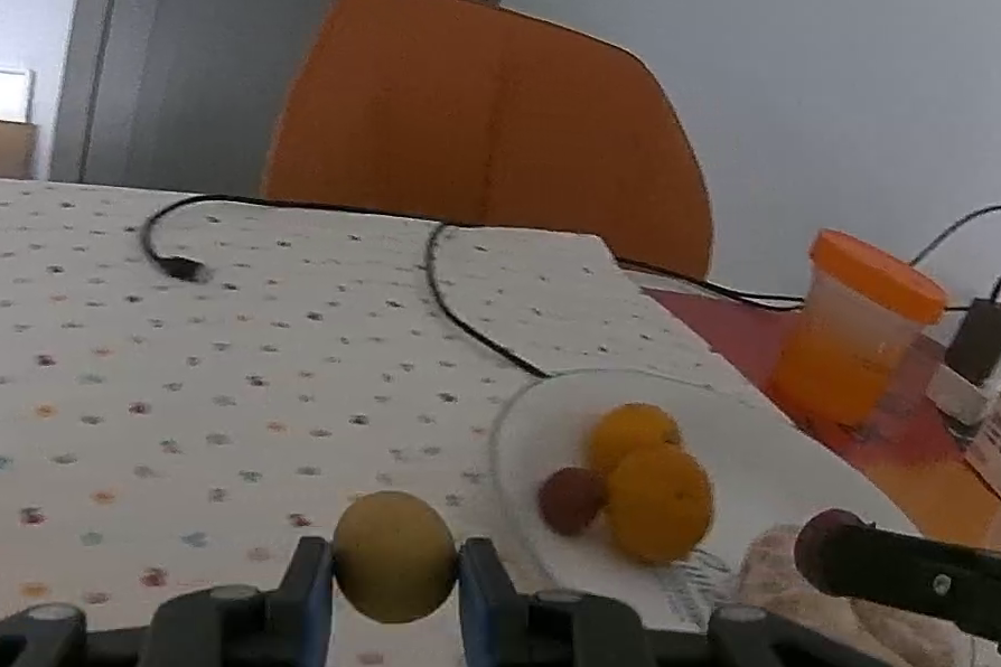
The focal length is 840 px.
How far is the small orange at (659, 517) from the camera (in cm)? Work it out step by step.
Real size ≈ 4.3 cm
Edges: (659, 445), (659, 563)
Size in the image = 563 - 445 = 118 px
Depth = focal length × real size / size in the image = 840 × 4.3 / 118 = 30.6 cm
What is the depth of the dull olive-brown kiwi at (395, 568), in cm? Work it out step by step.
Real size ≈ 2.4 cm
Edges: (389, 492), (400, 622)
Size in the image = √((400 - 389)² + (622 - 492)²) = 130 px
Depth = focal length × real size / size in the image = 840 × 2.4 / 130 = 15.5 cm
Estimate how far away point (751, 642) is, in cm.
8.8
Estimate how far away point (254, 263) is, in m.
0.443
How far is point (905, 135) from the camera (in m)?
0.876
